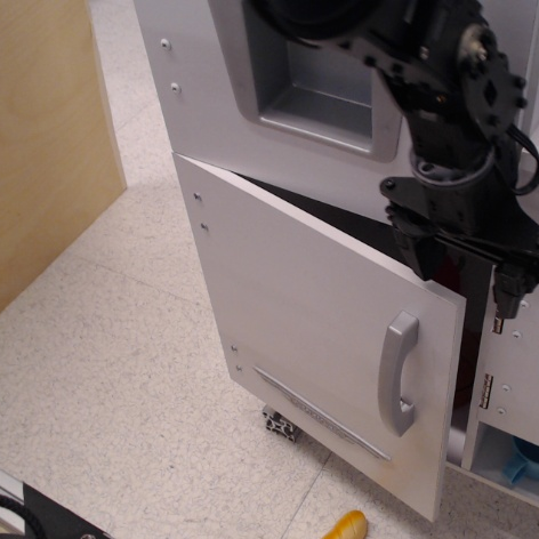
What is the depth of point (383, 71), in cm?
29.2
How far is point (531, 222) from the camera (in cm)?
34.8
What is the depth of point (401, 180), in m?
0.384
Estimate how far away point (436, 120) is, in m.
0.296
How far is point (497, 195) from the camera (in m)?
0.353
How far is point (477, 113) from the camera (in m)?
0.281
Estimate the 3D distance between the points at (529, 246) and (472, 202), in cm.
3.7
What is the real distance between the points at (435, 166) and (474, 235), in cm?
4.8
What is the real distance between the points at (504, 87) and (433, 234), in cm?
11.3
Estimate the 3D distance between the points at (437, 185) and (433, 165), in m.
0.011
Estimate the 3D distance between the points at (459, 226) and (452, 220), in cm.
0.5
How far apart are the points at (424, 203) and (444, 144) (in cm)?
6.8
